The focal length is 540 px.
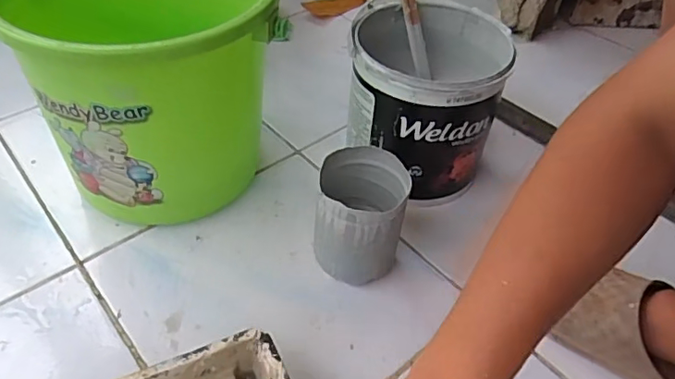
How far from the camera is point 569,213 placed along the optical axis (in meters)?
0.329

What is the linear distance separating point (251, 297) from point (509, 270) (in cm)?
29.6

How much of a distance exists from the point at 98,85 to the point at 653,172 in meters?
0.417

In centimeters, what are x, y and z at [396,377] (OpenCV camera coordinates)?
(5.4, 17.4, 51.9)

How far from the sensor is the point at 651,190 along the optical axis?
12.90 inches

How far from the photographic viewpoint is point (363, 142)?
24.87 inches

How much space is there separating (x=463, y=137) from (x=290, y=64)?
0.320 meters

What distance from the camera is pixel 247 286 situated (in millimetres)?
563

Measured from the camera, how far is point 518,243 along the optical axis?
0.335m

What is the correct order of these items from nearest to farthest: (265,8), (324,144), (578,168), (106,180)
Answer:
(578,168) < (265,8) < (106,180) < (324,144)

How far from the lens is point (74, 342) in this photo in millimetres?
518

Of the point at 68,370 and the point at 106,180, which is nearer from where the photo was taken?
the point at 68,370

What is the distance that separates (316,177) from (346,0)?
48.5cm

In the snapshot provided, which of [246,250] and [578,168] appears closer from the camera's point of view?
[578,168]

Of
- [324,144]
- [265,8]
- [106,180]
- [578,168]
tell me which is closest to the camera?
[578,168]

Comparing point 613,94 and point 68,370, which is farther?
point 68,370

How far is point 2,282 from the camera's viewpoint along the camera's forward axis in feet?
1.837

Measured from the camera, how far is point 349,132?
0.662m

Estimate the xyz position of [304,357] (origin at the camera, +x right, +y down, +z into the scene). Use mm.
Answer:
(-31, 156, 517)

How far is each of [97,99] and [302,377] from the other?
1.016ft

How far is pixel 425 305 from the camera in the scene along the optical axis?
0.570 m

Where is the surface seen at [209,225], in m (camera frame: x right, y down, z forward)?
(-0.148, 0.040, 0.621)

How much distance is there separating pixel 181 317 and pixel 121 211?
0.145m
